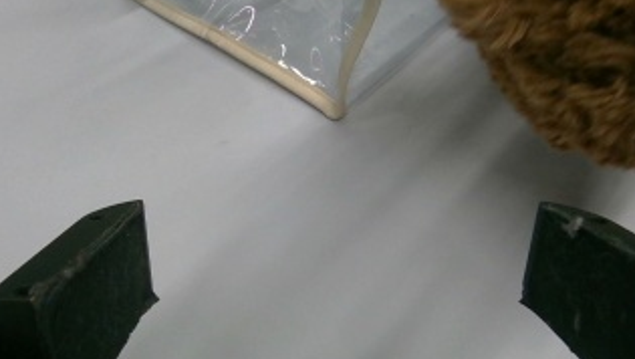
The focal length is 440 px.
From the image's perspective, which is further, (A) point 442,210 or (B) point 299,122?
(B) point 299,122

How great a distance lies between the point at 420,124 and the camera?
10.55 inches

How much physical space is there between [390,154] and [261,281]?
0.105 m

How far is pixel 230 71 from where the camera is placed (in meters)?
0.285

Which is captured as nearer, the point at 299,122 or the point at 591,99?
the point at 591,99

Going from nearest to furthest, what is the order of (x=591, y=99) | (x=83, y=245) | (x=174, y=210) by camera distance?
(x=83, y=245)
(x=591, y=99)
(x=174, y=210)

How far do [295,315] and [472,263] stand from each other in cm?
9.0

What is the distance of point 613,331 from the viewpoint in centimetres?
7.5

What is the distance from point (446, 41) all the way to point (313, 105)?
11.7 cm

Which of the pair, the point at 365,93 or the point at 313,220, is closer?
the point at 313,220

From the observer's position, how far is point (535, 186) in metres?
0.245

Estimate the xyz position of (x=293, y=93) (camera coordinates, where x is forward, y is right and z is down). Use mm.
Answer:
(277, -16, -54)

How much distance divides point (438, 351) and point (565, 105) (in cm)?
11.1

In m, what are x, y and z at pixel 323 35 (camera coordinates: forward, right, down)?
(0.313, 0.004, -0.102)

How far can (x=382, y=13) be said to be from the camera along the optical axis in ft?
1.088

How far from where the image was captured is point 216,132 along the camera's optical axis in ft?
0.832

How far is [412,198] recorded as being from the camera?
0.772 ft

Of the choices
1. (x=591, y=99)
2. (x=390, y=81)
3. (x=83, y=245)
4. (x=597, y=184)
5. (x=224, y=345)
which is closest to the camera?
(x=83, y=245)

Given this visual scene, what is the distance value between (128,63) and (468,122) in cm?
22.0

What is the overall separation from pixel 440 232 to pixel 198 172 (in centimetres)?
13.1

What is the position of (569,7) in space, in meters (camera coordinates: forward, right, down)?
(0.152, 0.085, -0.058)

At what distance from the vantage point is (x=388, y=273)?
20.9cm

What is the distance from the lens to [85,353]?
6.8 cm
